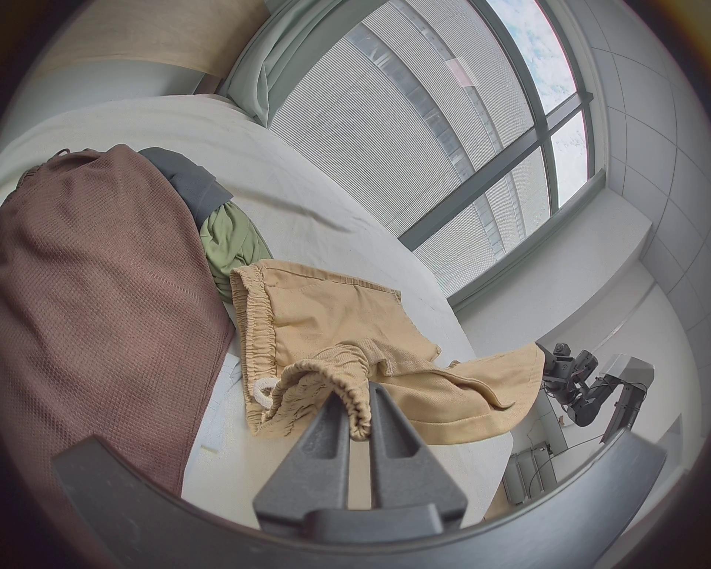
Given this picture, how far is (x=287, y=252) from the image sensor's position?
31.1cm

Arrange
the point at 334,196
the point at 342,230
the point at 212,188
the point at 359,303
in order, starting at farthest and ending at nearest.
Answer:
1. the point at 334,196
2. the point at 342,230
3. the point at 359,303
4. the point at 212,188

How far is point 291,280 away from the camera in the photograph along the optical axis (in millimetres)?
253

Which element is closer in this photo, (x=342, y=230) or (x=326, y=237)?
(x=326, y=237)

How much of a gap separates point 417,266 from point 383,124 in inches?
34.54

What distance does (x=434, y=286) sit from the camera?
124.2cm

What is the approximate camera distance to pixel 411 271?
985 millimetres

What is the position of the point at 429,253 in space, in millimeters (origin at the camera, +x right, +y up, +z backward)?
(629, 270, -1544)

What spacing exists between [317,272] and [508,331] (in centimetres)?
207.9

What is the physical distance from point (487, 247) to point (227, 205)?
1.98 m

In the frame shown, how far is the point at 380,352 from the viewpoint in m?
0.10

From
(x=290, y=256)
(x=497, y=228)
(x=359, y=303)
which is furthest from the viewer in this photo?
(x=497, y=228)

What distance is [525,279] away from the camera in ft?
5.09

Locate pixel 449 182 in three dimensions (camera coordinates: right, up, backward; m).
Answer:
(0.684, 0.743, -1.192)

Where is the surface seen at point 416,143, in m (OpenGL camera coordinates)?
(0.373, 0.861, -0.966)

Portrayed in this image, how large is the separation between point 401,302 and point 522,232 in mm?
1856

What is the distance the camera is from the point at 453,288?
1894 millimetres

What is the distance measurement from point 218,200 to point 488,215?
176.4cm

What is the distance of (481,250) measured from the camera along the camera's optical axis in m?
1.59

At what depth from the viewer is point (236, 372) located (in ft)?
0.50

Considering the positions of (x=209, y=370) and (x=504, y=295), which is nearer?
(x=209, y=370)

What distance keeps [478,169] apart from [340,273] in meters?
1.48

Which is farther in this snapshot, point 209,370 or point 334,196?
point 334,196
